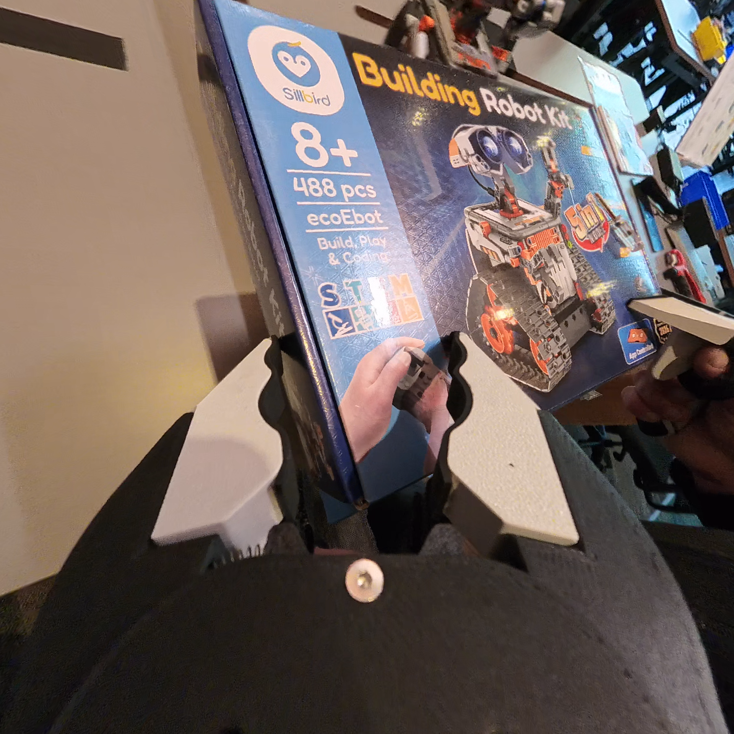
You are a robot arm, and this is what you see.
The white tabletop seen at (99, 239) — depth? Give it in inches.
About 13.9 inches.
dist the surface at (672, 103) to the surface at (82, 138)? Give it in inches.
About 204.4 inches.
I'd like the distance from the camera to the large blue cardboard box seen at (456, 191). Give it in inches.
About 6.7 inches.
